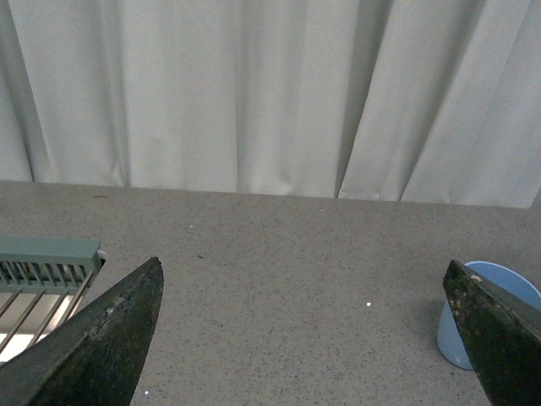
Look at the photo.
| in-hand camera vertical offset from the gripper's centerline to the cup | Down by 18 cm |
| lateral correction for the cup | Right by 25 cm |
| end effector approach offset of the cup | 20 cm |
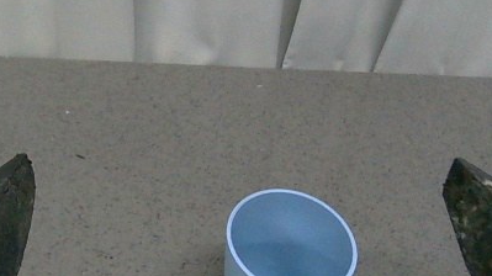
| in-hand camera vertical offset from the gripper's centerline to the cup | Down by 22 cm |
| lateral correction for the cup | Right by 6 cm |
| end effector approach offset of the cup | 16 cm |
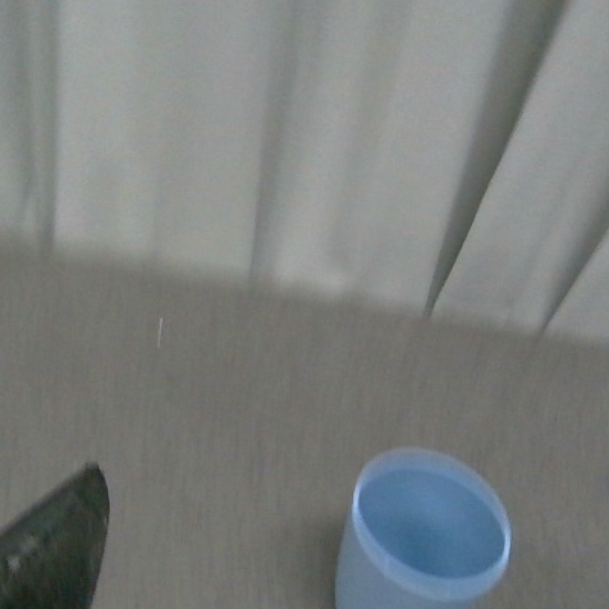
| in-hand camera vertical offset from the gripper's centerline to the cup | Down by 20 cm |
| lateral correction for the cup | Right by 6 cm |
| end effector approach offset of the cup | 18 cm |
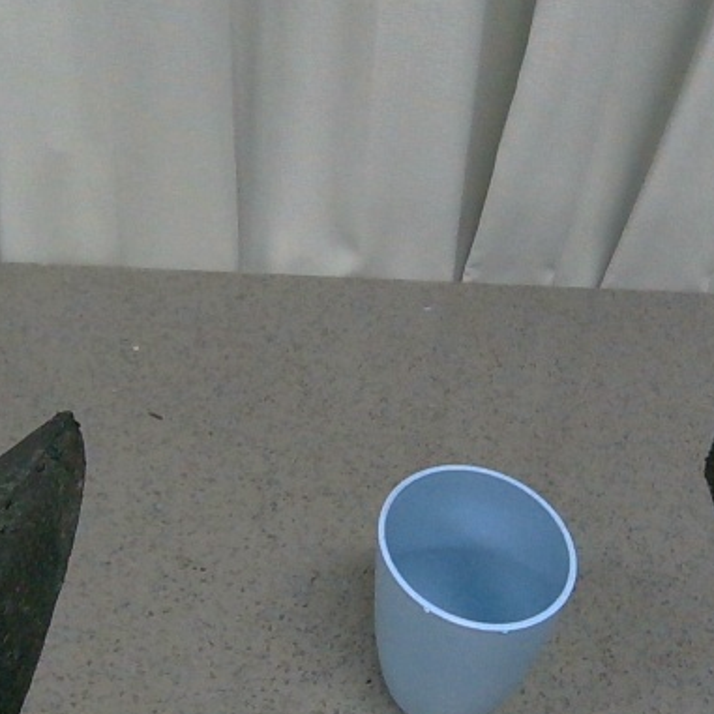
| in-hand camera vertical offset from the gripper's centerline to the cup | Down by 21 cm |
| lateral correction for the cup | Right by 6 cm |
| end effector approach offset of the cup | 17 cm |
